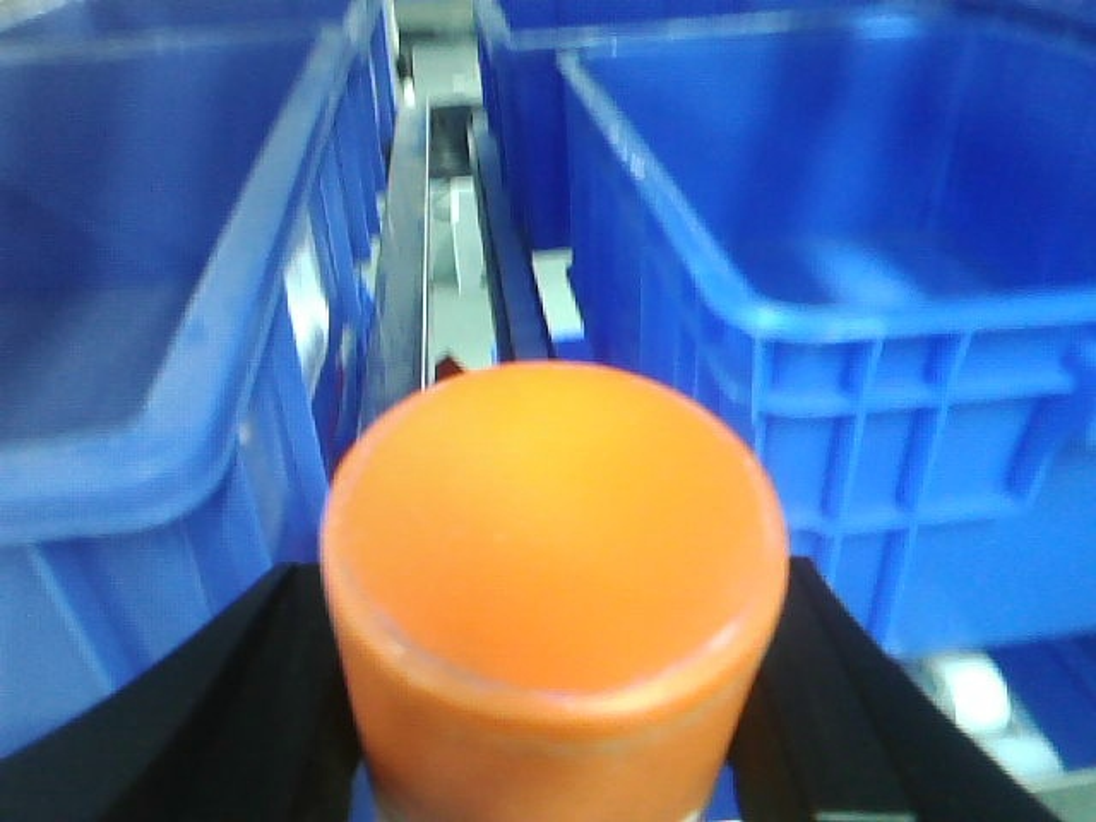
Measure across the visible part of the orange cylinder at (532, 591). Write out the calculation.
Physical span ≈ 4.3 cm
Opposite edges: (326, 591), (785, 591)
Apparent span = 785 - 326 = 459 px
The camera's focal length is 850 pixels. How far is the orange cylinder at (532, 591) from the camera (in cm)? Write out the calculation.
Distance = focal length * physical span / apparent span = 850 * 4.3 / 459 = 8.0 cm
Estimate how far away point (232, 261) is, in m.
0.270
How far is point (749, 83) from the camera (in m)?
0.598
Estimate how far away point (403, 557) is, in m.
0.080
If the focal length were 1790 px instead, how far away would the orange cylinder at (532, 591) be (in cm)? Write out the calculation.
Distance = focal length * physical span / apparent span = 1790 * 4.3 / 459 = 16.8 cm
